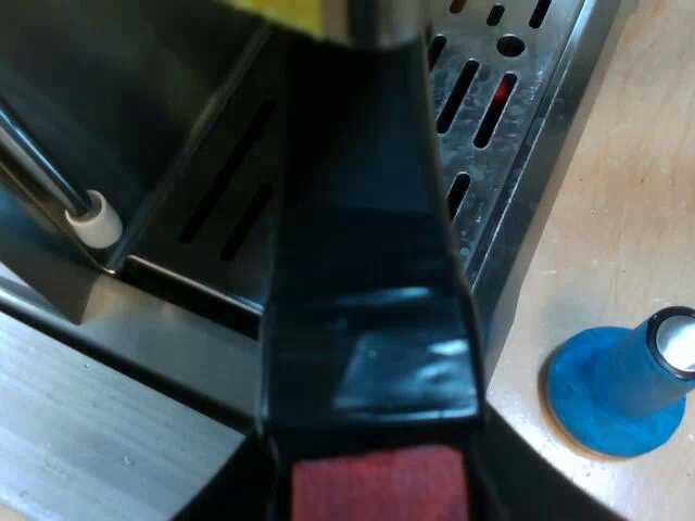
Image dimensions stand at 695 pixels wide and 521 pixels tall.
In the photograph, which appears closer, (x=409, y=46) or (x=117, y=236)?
(x=409, y=46)

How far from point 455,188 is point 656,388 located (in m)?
0.096

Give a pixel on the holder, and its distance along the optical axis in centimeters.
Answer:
(380, 16), 10.4 centimeters

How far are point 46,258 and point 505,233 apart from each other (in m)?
0.153

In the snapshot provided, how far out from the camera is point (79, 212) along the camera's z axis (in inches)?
7.85

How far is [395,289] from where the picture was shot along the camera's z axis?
0.084 meters

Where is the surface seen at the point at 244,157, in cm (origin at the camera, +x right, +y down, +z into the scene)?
(-4.2, -4.5, 24.9)

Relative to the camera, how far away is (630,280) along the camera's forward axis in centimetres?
28.7

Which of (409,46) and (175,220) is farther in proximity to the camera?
(175,220)

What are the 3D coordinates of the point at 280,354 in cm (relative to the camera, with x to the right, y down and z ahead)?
(-0.9, 0.9, 8.0)

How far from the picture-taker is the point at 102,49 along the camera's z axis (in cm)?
19.2

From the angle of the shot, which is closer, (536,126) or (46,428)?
(46,428)

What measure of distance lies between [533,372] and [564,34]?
138 mm

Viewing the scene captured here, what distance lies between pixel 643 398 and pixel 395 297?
0.169 metres

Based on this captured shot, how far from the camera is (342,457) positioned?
7.7cm

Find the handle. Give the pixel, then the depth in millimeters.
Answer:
(369,271), 85 millimeters

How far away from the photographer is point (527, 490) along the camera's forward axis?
7.4 cm

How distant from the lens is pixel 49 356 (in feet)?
0.740

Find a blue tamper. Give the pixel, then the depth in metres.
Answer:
(619,380), 0.226 metres

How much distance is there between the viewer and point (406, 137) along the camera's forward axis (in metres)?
0.096

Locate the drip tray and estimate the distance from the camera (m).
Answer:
[510, 98], 0.257 m
